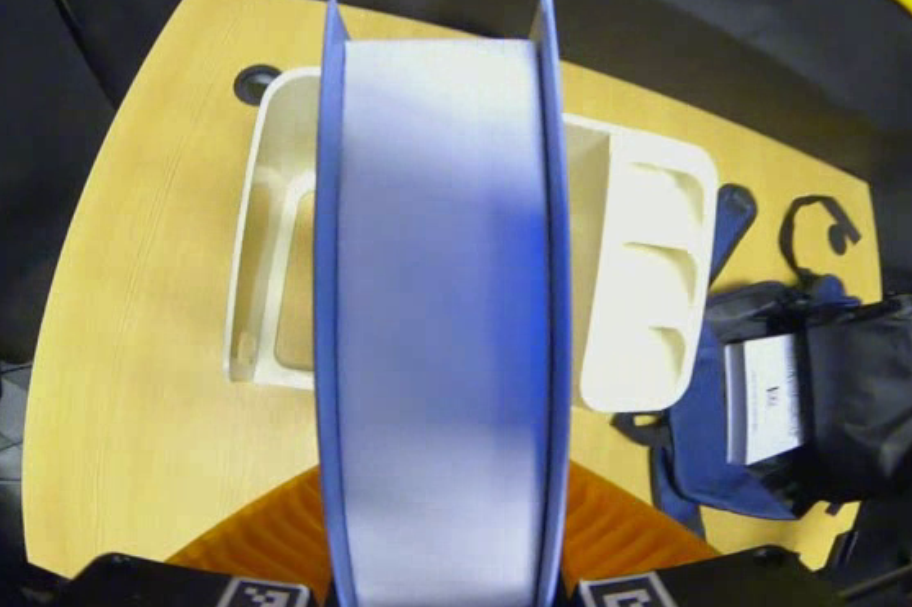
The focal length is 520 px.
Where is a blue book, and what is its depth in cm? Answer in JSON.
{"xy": [442, 375], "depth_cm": 9.1}
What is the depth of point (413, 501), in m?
0.085
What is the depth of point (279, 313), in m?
0.453
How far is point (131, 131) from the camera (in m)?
0.474
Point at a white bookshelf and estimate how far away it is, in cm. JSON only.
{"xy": [649, 277], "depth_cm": 38.3}
